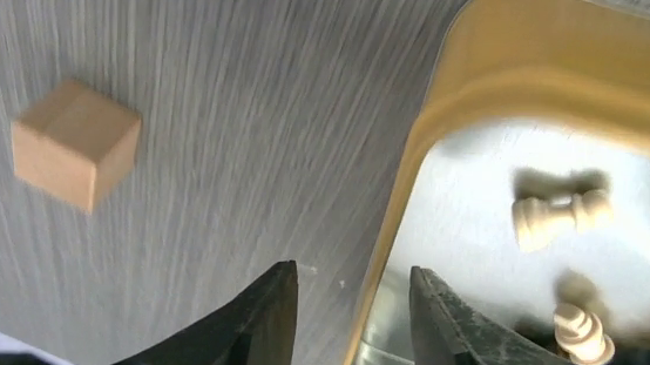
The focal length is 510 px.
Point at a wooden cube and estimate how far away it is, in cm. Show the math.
Pixel: (75, 133)
Endpoints: (47, 193), (99, 94)
Size in pixels = sqrt((99 - 47)^2 + (193 - 94)^2) = 112 px
Actual size ≈ 4.1 cm
Distance from the camera = focal length * actual size / size in pixels = 510 * 4.1 / 112 = 18.7 cm
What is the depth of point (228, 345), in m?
0.084
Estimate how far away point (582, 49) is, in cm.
9.8
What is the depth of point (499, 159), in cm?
15.6
